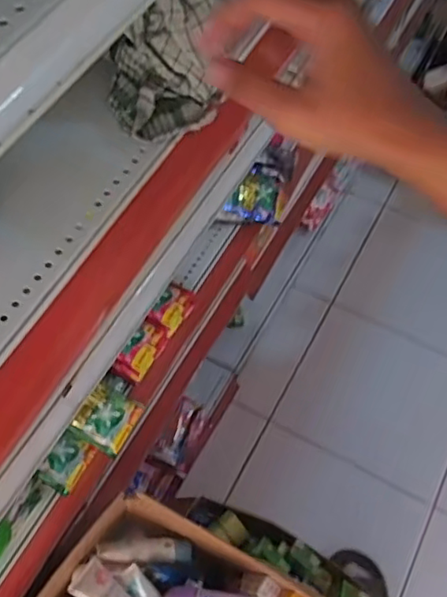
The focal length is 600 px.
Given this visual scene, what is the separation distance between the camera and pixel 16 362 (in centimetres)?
36.3

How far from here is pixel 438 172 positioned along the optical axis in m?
0.37

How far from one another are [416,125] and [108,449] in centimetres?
47.2

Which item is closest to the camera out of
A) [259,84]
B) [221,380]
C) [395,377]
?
[259,84]

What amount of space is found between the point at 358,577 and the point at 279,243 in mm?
713

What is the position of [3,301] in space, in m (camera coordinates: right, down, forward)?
(-0.142, 0.002, 0.369)

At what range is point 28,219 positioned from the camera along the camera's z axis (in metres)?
0.41

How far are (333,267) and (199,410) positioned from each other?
58.9cm

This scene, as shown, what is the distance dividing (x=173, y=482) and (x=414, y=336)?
786mm

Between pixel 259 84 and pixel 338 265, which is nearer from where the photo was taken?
pixel 259 84

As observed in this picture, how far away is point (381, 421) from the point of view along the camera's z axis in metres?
1.56

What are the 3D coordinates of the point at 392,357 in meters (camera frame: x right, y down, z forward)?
(0.418, 0.164, 1.662)

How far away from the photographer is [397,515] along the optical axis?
1444 millimetres

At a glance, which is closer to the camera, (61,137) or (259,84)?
(259,84)

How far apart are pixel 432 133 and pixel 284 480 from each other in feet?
3.98

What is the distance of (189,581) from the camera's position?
0.71 meters

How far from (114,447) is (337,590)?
61.9 cm

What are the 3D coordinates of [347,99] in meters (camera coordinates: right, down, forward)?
(0.062, -0.104, 0.360)

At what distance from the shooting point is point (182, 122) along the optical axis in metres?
0.47

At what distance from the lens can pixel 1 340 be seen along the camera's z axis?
13.93 inches

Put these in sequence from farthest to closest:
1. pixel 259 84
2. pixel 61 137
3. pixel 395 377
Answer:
pixel 395 377 > pixel 61 137 > pixel 259 84

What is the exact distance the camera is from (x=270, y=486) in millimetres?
1465

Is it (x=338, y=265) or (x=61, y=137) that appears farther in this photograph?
(x=338, y=265)
